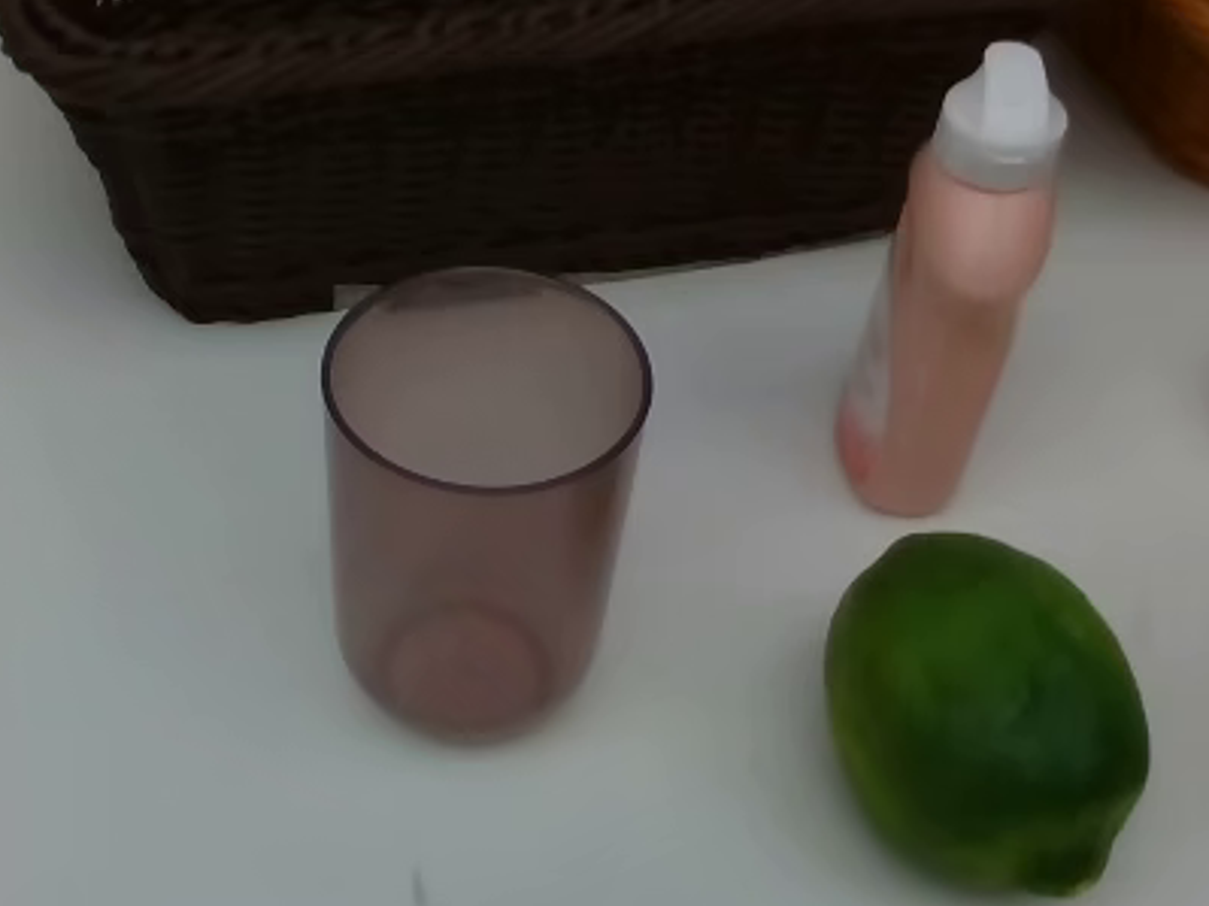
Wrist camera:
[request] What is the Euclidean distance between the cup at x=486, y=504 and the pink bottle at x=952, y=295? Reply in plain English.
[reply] A straight line from the cup at x=486, y=504 to the pink bottle at x=952, y=295 would be 14.3 cm long.
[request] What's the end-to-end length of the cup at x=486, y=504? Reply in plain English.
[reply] The longest measurement of the cup at x=486, y=504 is around 11.6 cm.
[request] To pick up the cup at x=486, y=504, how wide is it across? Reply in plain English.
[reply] Side to side, the width of the cup at x=486, y=504 is about 6.7 cm.
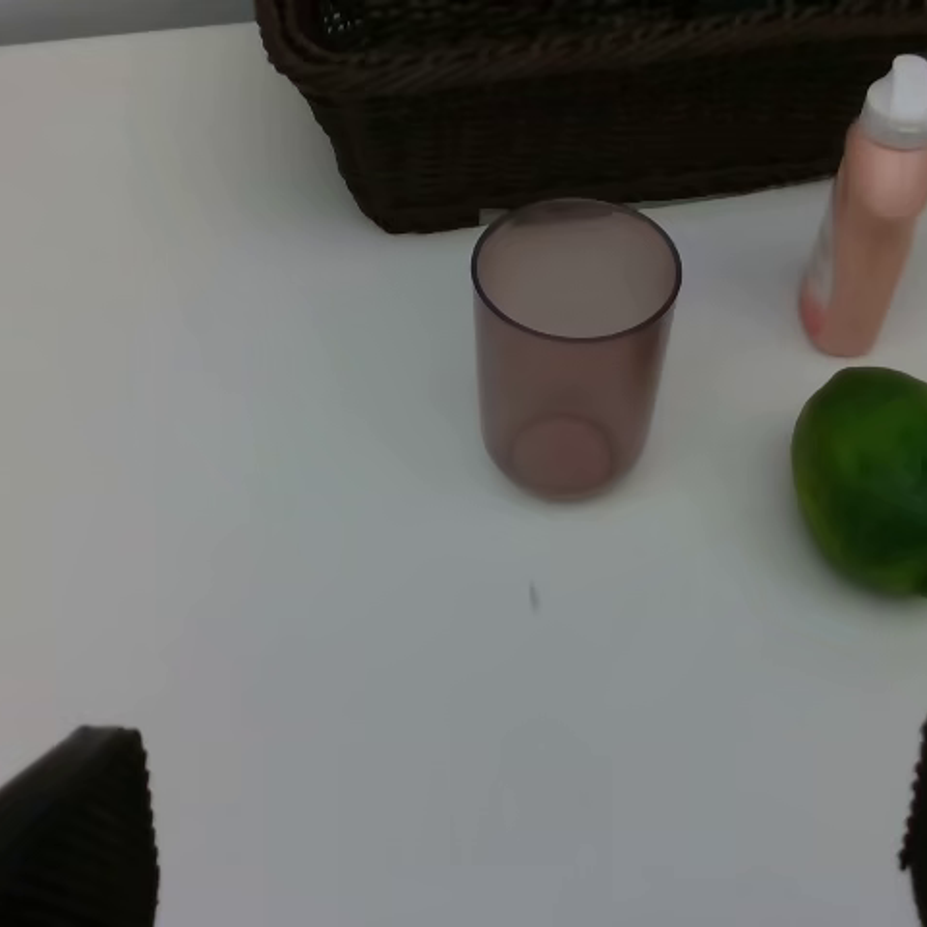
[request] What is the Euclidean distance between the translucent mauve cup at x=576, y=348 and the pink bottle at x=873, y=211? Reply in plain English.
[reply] A straight line from the translucent mauve cup at x=576, y=348 to the pink bottle at x=873, y=211 would be 14.2 cm long.
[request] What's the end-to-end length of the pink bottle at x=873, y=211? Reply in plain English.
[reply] The longest measurement of the pink bottle at x=873, y=211 is around 12.7 cm.
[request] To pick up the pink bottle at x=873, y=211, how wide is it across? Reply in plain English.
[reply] Side to side, the width of the pink bottle at x=873, y=211 is about 3.6 cm.
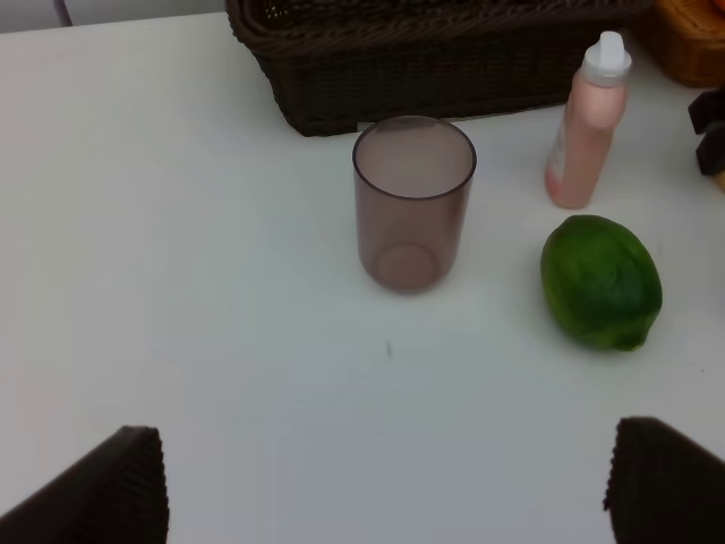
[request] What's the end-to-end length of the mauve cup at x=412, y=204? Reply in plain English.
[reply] The longest measurement of the mauve cup at x=412, y=204 is around 11.5 cm.
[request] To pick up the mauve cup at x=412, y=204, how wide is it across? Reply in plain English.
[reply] Side to side, the width of the mauve cup at x=412, y=204 is about 6.7 cm.
